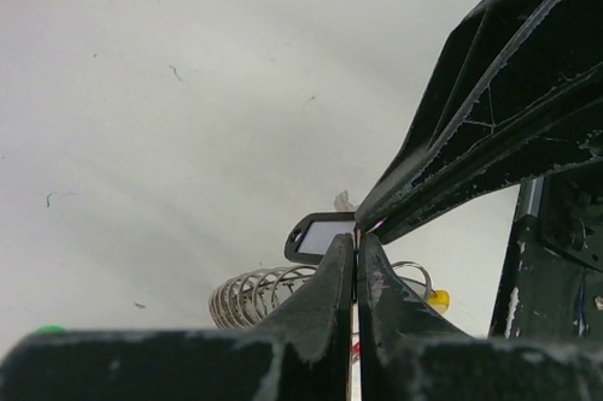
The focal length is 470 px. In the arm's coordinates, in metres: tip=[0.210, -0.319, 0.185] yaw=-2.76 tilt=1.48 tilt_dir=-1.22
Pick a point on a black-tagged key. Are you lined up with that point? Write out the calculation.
Black-tagged key: at (320, 236)
Going straight down, the gripper lands at: (273, 366)
Error right in the image ≈ -0.005 m (measured parallel to the ground, though from here the point appears right of the landing spot)
Error up in the image ≈ 0.018 m
Image right, in the arm's axes = (cos(yaw), sin(yaw)) = (cos(-2.76), sin(-2.76)) = (-0.928, -0.372)
Image up, in the arm's axes = (-sin(yaw), cos(yaw)) = (0.372, -0.928)
Move = error right × image right + error up × image up = -0.005 × (-0.928, -0.372) + 0.018 × (0.372, -0.928) = (0.011, -0.015) m
Target = tip + move = (0.210, -0.319) + (0.011, -0.015) = (0.221, -0.334) m
Length of the move = √(0.011² + (-0.015)²) = 0.019 m
Lined up (within 0.02 m)? 0.019 < 0.02, so yes
